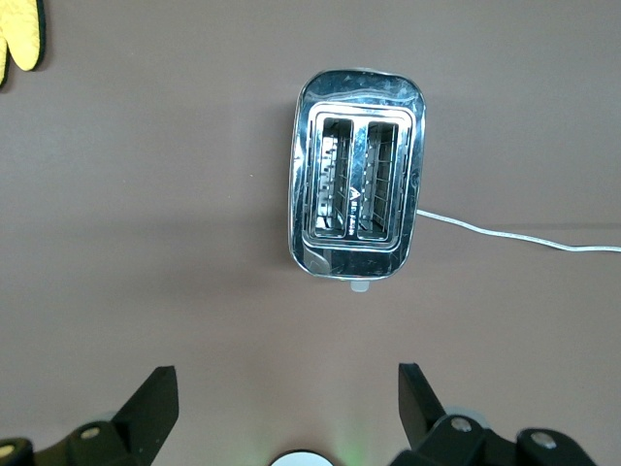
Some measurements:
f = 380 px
- How do I reposition the tool tip sideways and up or down so it's aimed at the toaster seen at (357, 188)? (in cm)
= right: 6.6 / up: 8.0
- How far past the fingertips, in the pointing direction, is the toaster seen at (357, 188)? (in cm)
= 29.0
